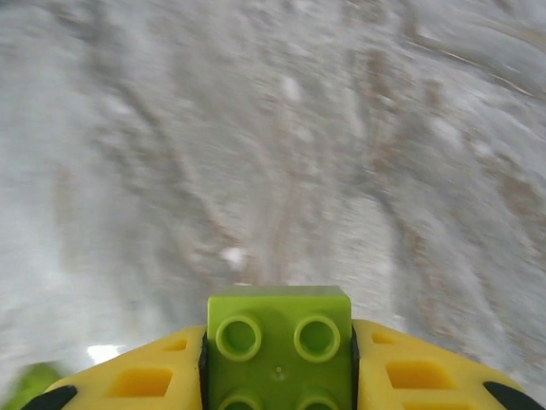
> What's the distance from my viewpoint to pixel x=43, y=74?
45.5 centimetres
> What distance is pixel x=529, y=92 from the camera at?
32.7 centimetres
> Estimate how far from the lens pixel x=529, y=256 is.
28.3 centimetres
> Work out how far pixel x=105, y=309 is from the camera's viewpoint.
33.6 centimetres
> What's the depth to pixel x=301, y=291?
8.7 centimetres
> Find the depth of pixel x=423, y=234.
30.4 centimetres
